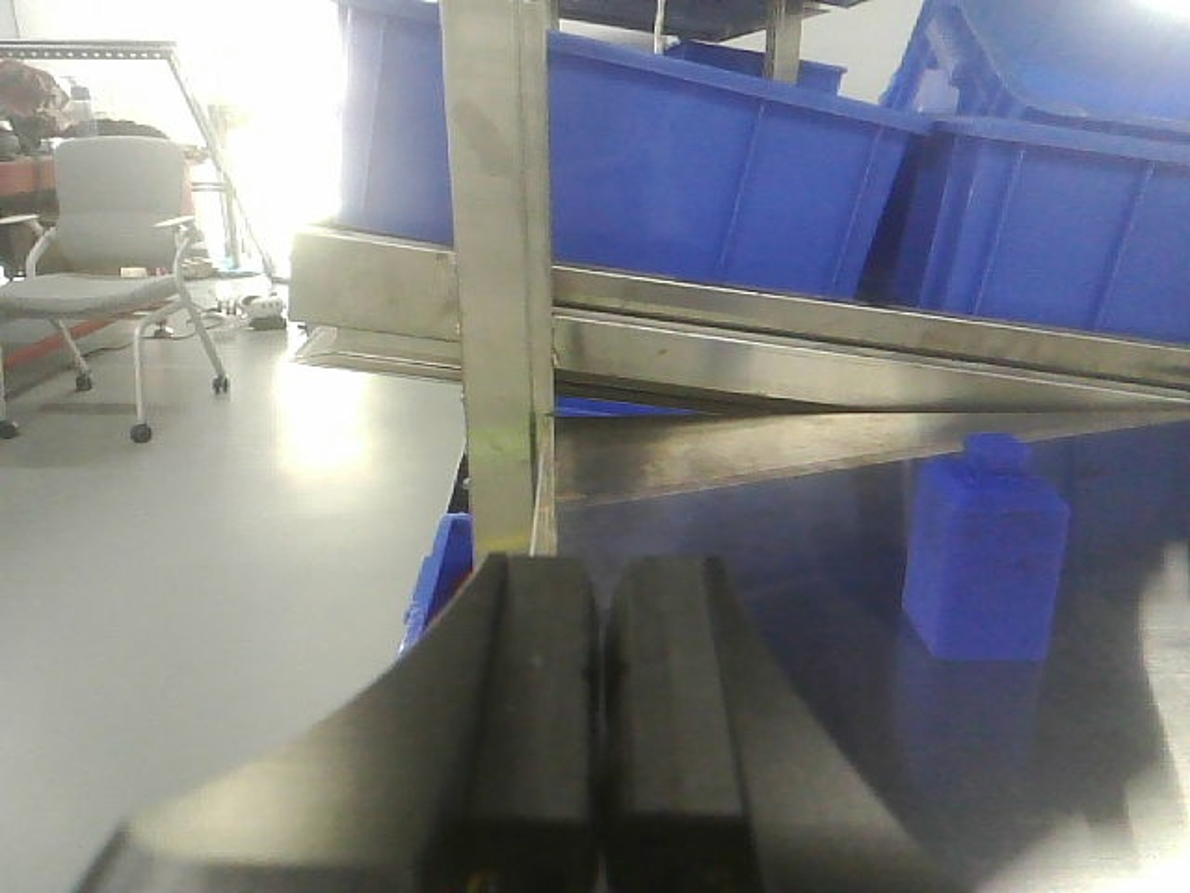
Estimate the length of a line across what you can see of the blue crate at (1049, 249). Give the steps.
Physical span ≈ 14.7 cm
Opposite edges: (1040, 322), (1066, 128)
Span in the image = sqrt((1066 - 1040)^2 + (322 - 128)^2) = 196 px
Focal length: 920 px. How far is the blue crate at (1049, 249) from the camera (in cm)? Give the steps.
Depth = focal length * physical span / span in the image = 920 * 14.7 / 196 = 69.0 cm
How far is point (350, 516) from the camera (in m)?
2.22
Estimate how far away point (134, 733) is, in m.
1.46
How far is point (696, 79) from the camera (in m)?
0.69
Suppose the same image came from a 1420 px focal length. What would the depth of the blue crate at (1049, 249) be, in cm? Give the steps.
Depth = focal length * physical span / span in the image = 1420 * 14.7 / 196 = 106.5 cm
